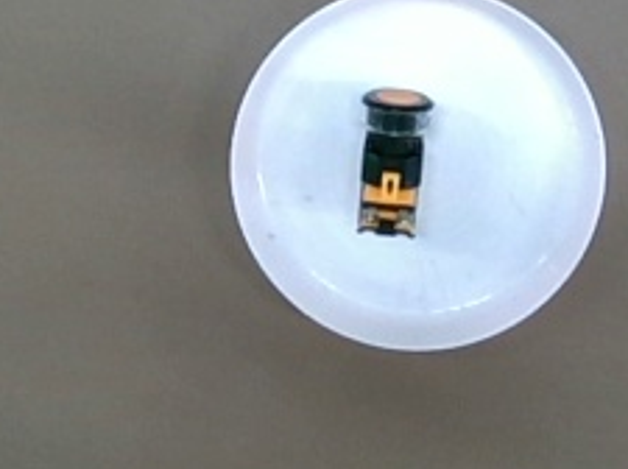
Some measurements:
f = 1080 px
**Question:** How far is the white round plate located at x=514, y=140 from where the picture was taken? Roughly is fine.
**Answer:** Its depth is about 543 millimetres.

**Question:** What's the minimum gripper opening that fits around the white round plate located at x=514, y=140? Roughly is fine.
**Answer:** Something like 186 millimetres.

